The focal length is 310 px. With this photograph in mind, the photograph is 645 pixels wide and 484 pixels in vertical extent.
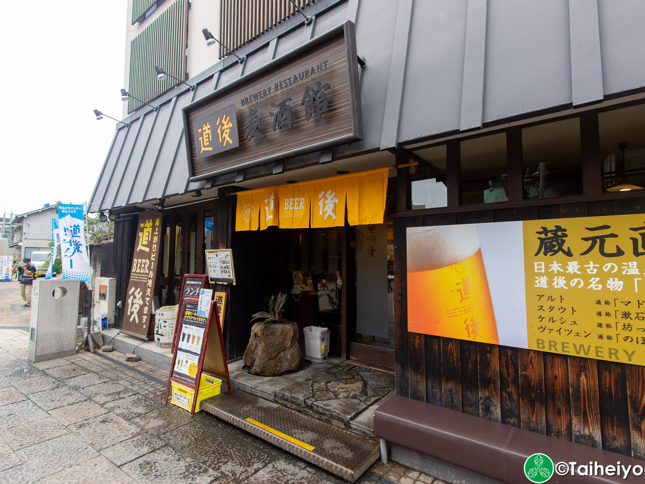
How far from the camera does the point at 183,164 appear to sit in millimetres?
6853

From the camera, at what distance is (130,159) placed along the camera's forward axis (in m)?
8.85

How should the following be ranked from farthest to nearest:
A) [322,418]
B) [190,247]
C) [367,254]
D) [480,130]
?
[190,247] → [367,254] → [322,418] → [480,130]

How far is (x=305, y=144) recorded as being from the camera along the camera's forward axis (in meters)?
4.43

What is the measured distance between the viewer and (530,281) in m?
3.39

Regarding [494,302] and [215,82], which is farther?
[215,82]

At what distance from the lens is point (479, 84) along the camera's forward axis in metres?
3.31

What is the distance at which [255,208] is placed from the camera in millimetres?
6317

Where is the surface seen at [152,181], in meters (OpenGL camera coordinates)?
(-4.15, 1.48, -7.52)

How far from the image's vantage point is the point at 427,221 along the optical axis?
13.5 ft

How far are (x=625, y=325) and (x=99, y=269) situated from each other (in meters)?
13.0

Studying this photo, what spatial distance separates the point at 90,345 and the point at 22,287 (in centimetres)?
1066

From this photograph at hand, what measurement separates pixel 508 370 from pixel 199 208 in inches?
287

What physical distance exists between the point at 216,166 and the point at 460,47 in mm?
4277

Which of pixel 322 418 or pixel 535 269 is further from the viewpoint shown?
pixel 322 418

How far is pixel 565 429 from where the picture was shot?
10.4ft

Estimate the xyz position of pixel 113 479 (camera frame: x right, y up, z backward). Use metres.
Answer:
(-2.31, -2.62, -3.39)

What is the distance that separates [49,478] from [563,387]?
5.56 meters

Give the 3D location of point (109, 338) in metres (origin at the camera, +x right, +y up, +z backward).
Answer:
(-5.90, -2.66, -8.48)

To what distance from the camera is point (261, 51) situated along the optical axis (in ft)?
20.8

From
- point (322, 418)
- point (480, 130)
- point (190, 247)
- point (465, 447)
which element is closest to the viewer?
point (465, 447)

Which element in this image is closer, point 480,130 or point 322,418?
point 480,130

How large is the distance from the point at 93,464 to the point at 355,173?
5.04 m
